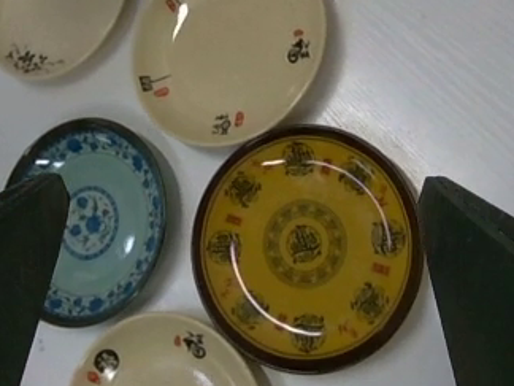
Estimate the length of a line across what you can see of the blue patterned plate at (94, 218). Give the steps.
Physical size ≈ 14.6 cm
Edge pixels: (69, 121), (119, 310)
Size in pixels = √((119 - 69)² + (310 - 121)²) = 196 px
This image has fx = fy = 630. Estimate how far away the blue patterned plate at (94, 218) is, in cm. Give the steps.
Depth = focal length · physical size / size in pixels = 630 · 14.6 / 196 = 46.9 cm
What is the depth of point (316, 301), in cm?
38.3
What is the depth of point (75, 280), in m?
0.453
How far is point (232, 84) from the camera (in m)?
0.445
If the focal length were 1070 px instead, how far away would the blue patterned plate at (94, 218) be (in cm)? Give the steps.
Depth = focal length · physical size / size in pixels = 1070 · 14.6 / 196 = 79.7 cm
